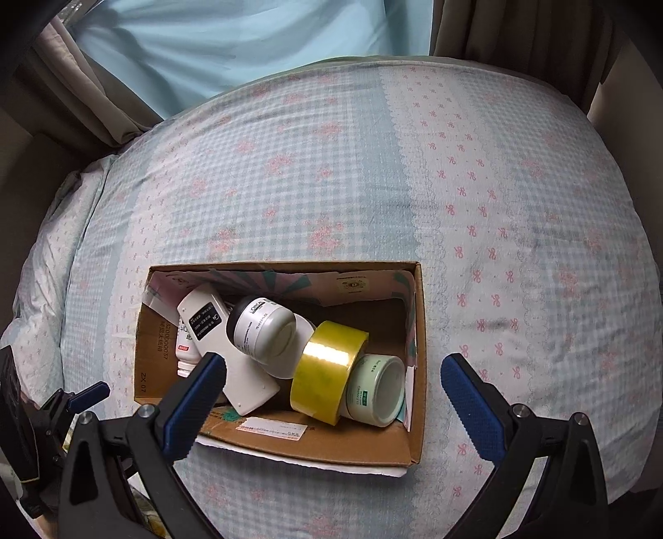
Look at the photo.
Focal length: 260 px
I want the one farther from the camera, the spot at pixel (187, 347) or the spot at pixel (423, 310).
The spot at pixel (187, 347)

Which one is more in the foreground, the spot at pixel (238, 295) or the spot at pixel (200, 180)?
The spot at pixel (238, 295)

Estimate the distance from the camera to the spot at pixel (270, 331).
8 inches

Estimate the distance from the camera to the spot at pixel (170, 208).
16 inches

